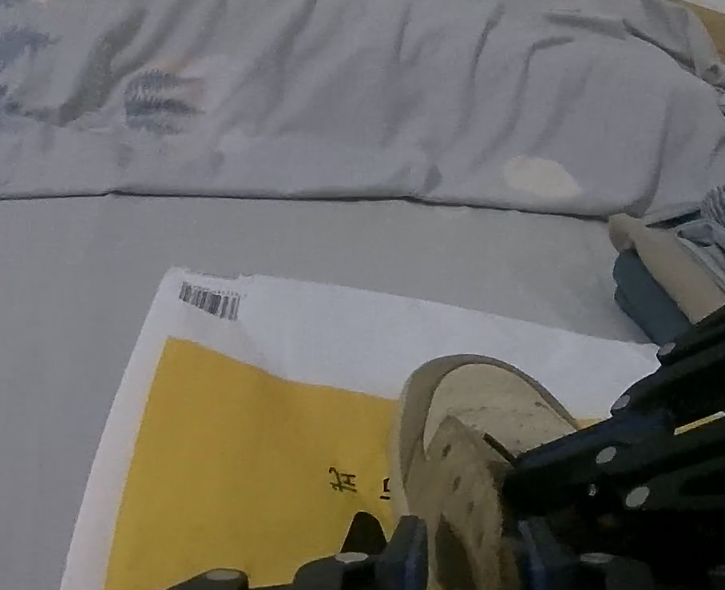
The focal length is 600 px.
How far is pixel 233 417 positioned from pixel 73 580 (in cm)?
10.6

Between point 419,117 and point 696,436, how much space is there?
646mm

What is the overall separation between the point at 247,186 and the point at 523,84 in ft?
1.502

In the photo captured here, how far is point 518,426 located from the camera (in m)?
0.234

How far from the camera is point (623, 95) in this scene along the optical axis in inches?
31.02

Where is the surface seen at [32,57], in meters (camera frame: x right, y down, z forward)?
(-0.376, -0.274, 0.556)

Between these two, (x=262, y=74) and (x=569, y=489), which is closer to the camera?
(x=569, y=489)

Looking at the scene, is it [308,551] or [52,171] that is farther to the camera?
[52,171]

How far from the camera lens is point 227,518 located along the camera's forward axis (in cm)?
21.1

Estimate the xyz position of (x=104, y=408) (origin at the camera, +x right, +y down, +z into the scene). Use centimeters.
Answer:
(-12.1, 4.7, 25.4)

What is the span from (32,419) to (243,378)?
10.4 centimetres

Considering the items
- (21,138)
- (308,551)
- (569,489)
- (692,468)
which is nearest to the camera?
(692,468)

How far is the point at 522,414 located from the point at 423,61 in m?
0.625

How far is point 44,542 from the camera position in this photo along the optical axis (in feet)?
0.611

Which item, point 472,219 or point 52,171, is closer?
point 52,171

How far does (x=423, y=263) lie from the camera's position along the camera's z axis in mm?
470

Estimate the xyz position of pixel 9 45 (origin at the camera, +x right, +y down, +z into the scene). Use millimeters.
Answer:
(-419, -301, 562)

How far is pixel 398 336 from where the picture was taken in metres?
0.335

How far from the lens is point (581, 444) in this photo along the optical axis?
0.176m

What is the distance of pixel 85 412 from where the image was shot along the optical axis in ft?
0.818

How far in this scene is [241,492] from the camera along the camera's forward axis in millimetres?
223

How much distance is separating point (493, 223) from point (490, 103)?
0.254m

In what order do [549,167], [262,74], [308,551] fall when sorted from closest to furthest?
[308,551] → [262,74] → [549,167]
